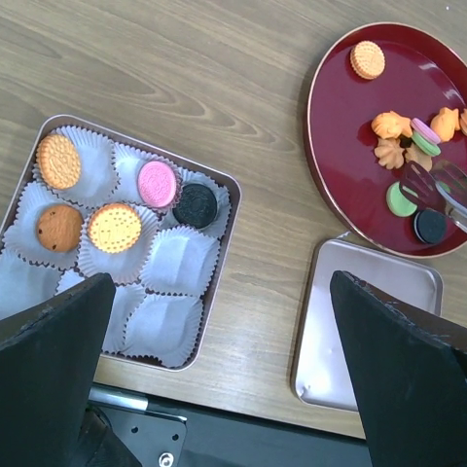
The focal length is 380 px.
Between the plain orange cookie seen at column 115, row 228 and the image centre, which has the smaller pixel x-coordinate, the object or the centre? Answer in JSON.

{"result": "the object"}

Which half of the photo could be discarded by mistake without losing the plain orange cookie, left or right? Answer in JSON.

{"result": "right"}

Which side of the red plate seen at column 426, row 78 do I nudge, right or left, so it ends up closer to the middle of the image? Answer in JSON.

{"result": "right"}

